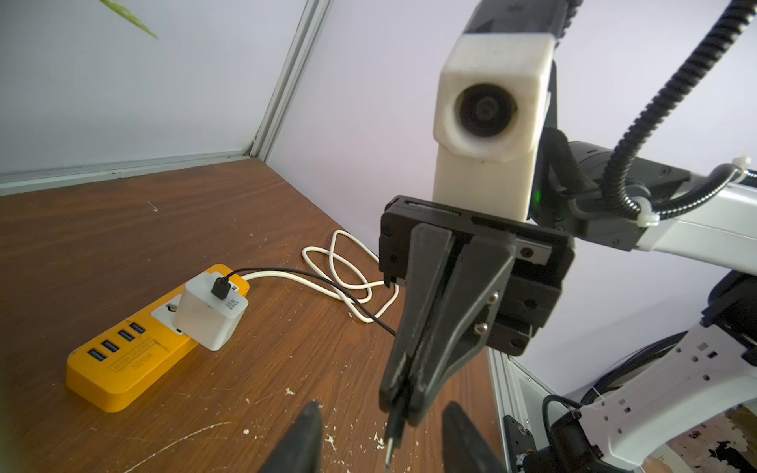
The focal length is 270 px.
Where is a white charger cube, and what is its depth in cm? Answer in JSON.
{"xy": [208, 315], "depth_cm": 23.8}
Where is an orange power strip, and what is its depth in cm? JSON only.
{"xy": [118, 368], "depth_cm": 20.8}
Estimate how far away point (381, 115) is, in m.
0.548
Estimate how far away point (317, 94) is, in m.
0.562
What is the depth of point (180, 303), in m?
0.239
